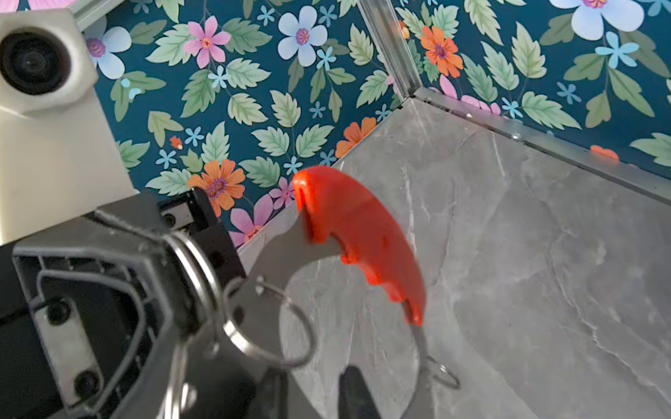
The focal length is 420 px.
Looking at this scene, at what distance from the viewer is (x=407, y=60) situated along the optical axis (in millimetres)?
730

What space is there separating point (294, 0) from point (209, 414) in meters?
0.640

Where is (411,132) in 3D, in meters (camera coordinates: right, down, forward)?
(0.120, -0.116, 0.664)

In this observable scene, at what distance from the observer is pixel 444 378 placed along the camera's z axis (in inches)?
16.94

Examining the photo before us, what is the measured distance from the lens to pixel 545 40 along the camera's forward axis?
0.463m

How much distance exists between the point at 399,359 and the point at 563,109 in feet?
1.093

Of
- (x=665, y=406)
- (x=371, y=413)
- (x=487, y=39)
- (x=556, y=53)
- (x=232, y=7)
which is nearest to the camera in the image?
(x=371, y=413)

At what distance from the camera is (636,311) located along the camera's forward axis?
0.391 m

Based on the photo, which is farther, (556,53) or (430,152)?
(430,152)

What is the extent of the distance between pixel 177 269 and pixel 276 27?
0.610 m

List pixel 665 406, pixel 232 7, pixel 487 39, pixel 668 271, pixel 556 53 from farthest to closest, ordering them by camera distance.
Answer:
pixel 232 7
pixel 487 39
pixel 556 53
pixel 668 271
pixel 665 406

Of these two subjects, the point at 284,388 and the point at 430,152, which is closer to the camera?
the point at 284,388

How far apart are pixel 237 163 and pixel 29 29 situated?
22.44 inches

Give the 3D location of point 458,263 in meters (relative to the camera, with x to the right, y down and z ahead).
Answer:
(0.137, 0.053, 0.494)

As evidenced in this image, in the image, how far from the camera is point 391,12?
0.672m

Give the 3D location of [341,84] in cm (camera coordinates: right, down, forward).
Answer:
(1.2, -21.0, 73.0)

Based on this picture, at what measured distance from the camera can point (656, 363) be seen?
0.365 m

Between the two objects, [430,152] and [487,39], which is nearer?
[487,39]

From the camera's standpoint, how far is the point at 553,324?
0.415 metres

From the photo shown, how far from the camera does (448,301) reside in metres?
0.473

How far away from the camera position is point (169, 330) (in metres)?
0.091

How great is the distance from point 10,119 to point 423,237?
1.506ft

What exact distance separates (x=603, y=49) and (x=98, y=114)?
0.453 meters
